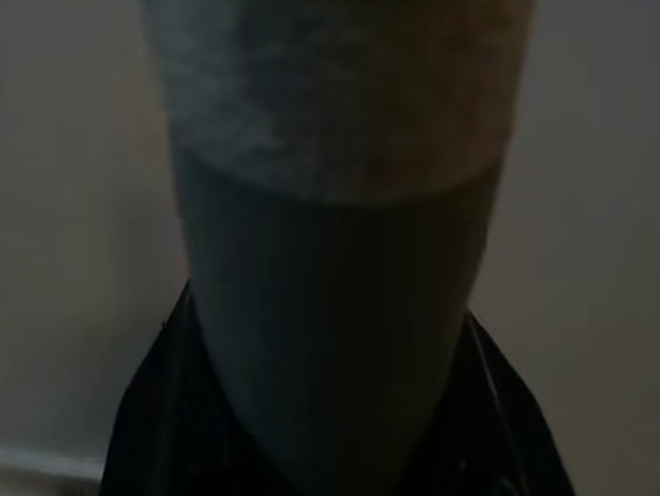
Input: Can you tell how far pixel (407, 464) is from the camera in centimeters? No need to be exact. Say it as you would aloud.
Output: seven centimetres
Input: Checking: how far is pixel (449, 412) from my camera right now in centimeters? No need to be exact. Say it as you would aloud.
Output: seven centimetres
Input: Measure how far pixel (407, 464) and pixel (167, 330) are from each other. [centimeters] No need to be exact. Say it as you would aloud.
Output: three centimetres
Input: What's the camera's distance to pixel (167, 330) in centimeters? No need to be exact. Say it as you would aloud.
Output: eight centimetres
Input: the depth at pixel (318, 401) in centimeters? No need to be exact. Say it as you would aloud.
Output: seven centimetres
Input: I'd like the distance from the camera to pixel (247, 364). [centimeters] No need to be exact. Say it as you would aloud.
Output: seven centimetres
